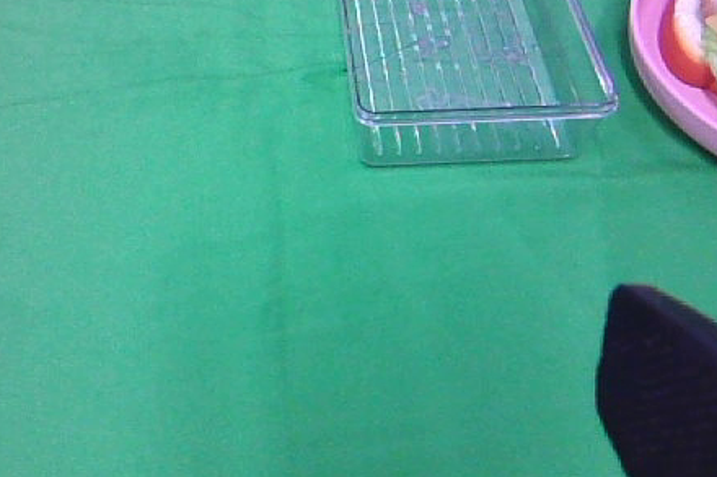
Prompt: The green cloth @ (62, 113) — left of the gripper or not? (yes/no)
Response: yes

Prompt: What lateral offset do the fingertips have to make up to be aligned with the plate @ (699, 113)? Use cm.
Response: Should be 23.0 cm to the right.

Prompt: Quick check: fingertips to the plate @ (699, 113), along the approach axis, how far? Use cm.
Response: Looks like 30.6 cm.

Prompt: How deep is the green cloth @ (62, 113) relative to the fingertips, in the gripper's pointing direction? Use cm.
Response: About 34.7 cm along the axis.

